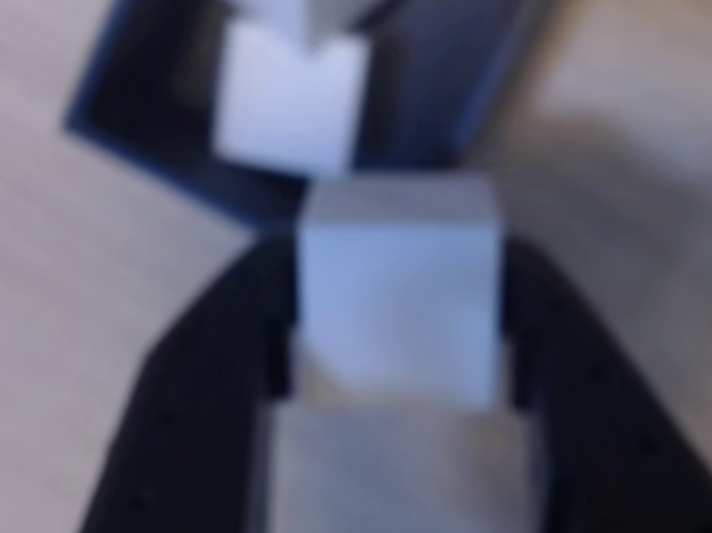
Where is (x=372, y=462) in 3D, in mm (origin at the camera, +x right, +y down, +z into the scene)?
(3, 45, 183)

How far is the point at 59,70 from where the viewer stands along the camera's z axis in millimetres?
154

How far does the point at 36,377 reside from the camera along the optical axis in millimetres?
185

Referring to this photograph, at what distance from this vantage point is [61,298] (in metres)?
0.175

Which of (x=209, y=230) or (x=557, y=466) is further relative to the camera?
(x=209, y=230)

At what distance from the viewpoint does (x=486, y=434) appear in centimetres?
17.8

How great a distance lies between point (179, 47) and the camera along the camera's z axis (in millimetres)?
144

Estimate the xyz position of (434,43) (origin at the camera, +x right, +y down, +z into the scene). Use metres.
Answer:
(0.014, -0.039, 0.137)

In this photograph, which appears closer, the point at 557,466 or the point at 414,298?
the point at 557,466

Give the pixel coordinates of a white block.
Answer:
[397, 286]

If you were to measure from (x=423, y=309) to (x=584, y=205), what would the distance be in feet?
0.170

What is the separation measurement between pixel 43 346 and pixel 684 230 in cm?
14.3

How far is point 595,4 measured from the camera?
0.133m

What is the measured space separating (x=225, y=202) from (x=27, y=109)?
5.9 centimetres

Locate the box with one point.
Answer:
[140, 41]

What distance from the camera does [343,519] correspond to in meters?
0.192

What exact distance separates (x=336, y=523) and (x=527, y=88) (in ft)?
0.376

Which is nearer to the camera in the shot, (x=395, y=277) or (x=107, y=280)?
(x=395, y=277)

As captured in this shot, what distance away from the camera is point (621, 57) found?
136 millimetres
